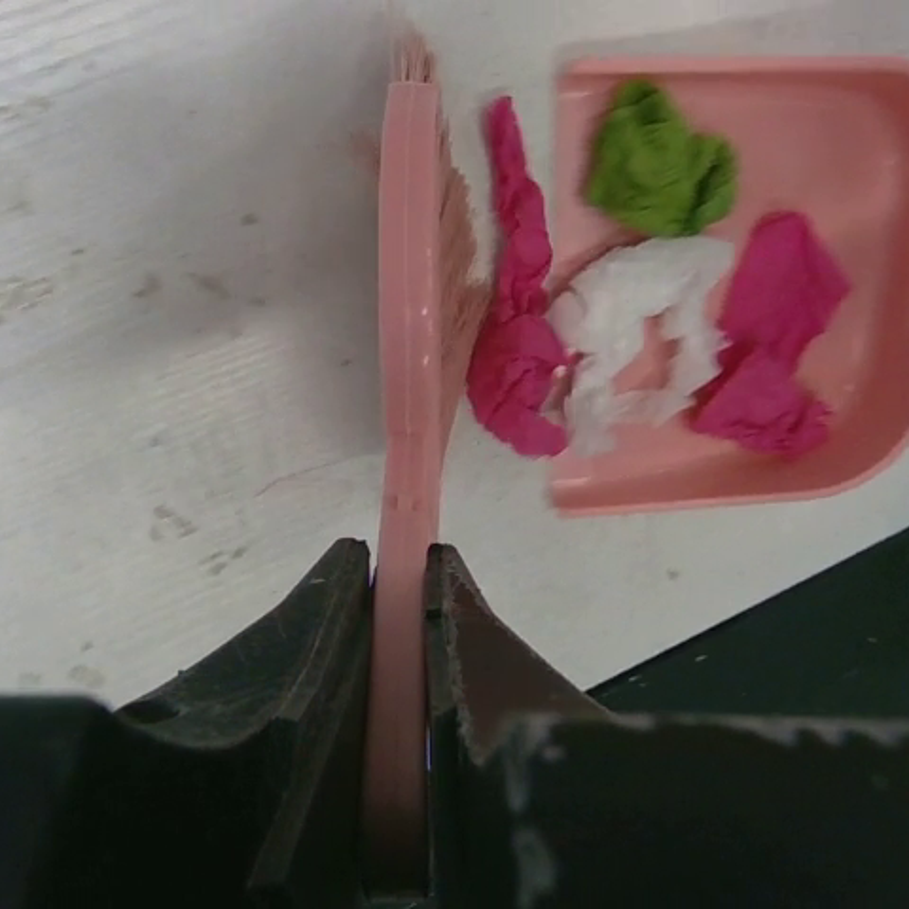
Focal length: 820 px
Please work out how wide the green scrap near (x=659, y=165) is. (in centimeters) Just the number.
3.6
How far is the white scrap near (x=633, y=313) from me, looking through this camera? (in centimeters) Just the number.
26.2
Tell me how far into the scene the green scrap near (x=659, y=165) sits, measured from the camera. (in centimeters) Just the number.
24.6
